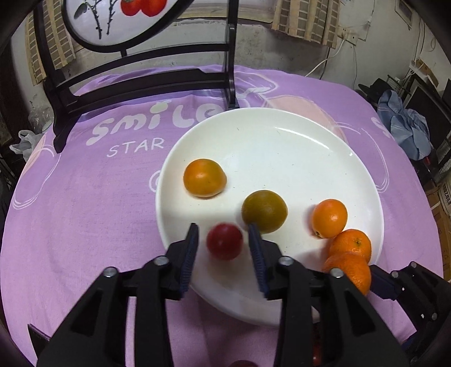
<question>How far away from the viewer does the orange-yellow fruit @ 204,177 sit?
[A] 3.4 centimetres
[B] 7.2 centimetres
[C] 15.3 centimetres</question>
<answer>[C]</answer>
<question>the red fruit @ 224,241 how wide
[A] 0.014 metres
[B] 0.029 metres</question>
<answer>[B]</answer>
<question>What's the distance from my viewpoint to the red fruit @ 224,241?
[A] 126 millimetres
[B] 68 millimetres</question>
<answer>[A]</answer>
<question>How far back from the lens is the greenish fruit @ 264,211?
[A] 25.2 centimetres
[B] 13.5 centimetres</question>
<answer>[B]</answer>
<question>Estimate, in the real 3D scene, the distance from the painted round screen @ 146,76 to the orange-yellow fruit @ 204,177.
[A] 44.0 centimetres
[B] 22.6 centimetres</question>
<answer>[B]</answer>
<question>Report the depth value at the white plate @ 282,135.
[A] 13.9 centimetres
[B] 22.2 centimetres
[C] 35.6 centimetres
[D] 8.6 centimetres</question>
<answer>[B]</answer>
